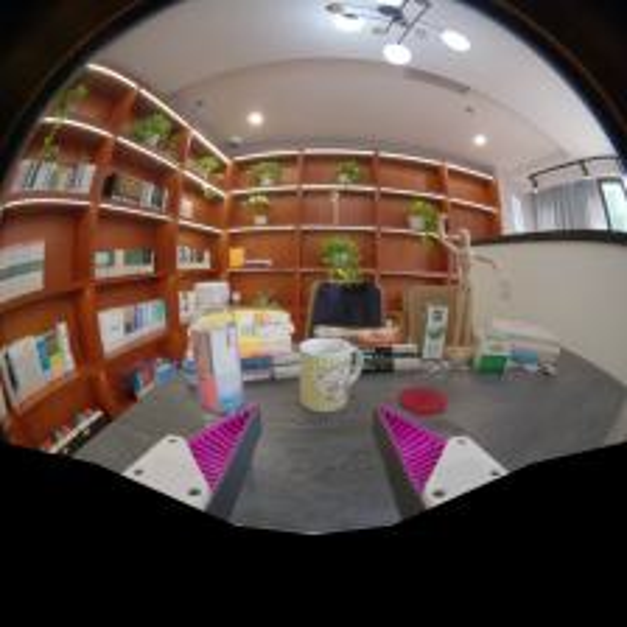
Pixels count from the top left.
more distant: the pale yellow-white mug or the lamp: lamp
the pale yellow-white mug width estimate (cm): 8.1
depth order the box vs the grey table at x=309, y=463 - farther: box
